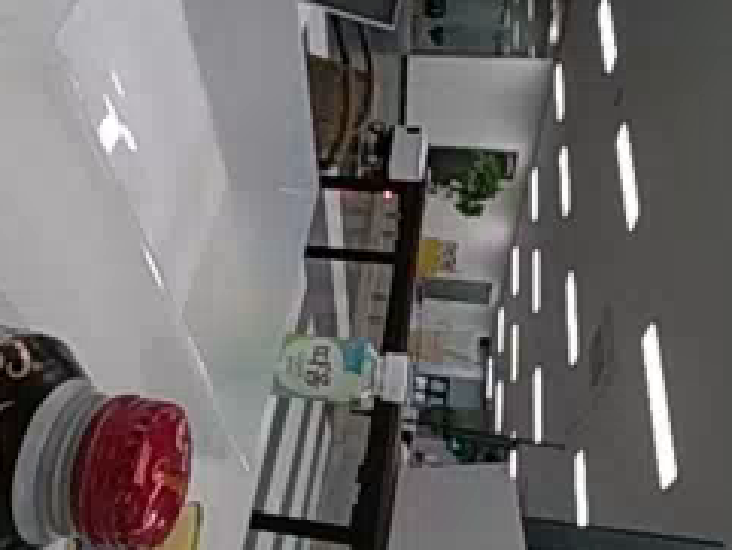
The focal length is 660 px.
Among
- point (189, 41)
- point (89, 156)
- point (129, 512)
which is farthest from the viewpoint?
point (189, 41)

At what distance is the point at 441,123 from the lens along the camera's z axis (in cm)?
773.7

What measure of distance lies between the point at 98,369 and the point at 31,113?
0.171 metres

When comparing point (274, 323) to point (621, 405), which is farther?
point (621, 405)

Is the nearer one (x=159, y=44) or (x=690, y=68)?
(x=159, y=44)

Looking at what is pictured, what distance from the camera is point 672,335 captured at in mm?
4406

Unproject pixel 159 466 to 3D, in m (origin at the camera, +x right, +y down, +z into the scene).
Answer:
(-0.051, 0.047, 0.158)

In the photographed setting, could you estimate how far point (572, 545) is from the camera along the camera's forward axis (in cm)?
189.3

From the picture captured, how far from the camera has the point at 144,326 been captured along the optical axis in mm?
282

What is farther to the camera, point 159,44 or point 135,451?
point 159,44

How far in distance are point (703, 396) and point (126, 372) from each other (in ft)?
13.662

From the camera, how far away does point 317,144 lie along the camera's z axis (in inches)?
63.69

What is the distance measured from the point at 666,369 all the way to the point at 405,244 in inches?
133.67

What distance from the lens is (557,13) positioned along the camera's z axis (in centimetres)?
732.1

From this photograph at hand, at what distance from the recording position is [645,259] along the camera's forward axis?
4.995m

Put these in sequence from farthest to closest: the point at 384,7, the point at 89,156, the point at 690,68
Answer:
1. the point at 690,68
2. the point at 384,7
3. the point at 89,156

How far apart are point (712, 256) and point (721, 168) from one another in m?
0.524

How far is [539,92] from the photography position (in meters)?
7.564

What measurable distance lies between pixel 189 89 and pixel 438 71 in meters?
7.671

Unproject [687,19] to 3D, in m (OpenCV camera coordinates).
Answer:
(2.269, -1.819, 4.859)

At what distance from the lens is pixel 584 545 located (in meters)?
1.899

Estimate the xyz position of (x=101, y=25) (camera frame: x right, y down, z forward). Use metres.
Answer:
(-0.144, -0.136, 0.342)

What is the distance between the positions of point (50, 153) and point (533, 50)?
797.0 centimetres
